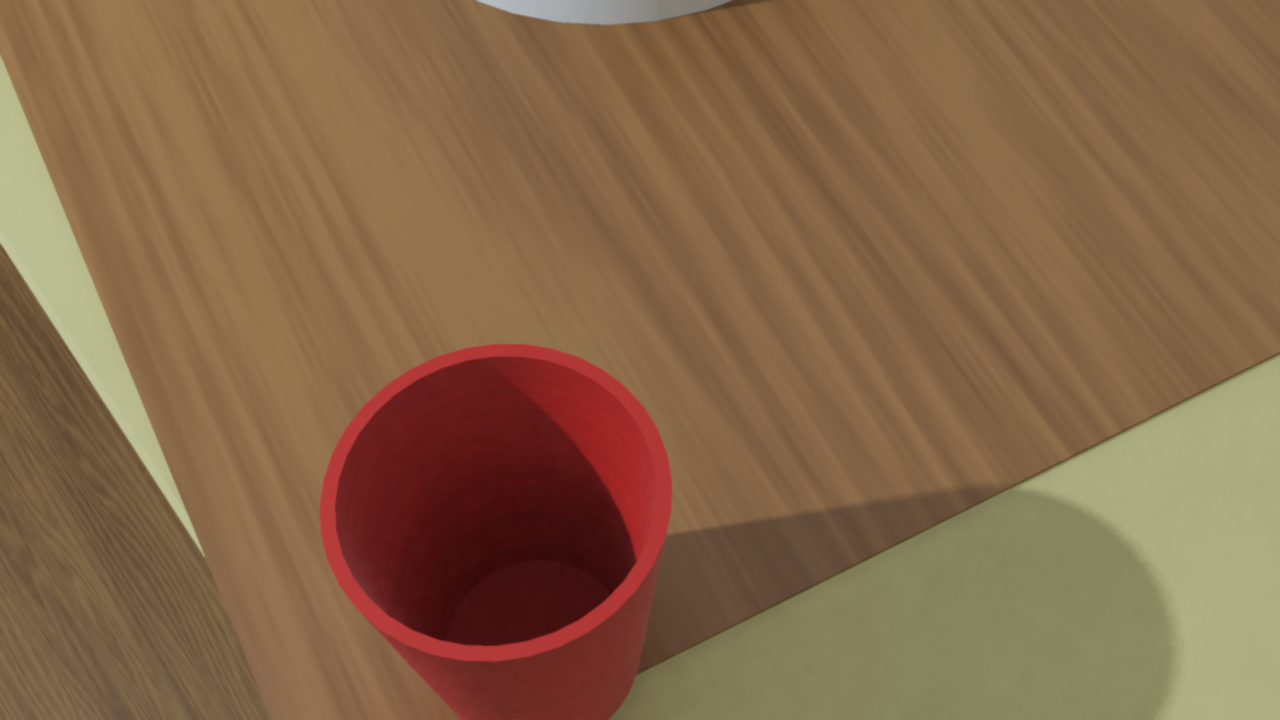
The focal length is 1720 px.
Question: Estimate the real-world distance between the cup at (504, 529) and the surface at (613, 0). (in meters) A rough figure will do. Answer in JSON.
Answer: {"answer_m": 0.17}

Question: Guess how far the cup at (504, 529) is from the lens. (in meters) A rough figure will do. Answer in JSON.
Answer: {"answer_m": 0.40}

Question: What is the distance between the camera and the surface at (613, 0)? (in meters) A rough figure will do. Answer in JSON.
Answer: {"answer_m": 0.49}

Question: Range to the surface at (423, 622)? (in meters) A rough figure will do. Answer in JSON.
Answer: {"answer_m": 0.38}

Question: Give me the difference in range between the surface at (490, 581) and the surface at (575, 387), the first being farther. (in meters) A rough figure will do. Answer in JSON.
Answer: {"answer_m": 0.06}

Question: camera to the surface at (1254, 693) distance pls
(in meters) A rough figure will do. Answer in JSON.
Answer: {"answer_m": 0.39}

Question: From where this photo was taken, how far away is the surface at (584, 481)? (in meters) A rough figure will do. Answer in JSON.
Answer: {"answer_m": 0.38}

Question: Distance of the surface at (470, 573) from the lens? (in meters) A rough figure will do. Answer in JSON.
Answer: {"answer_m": 0.40}

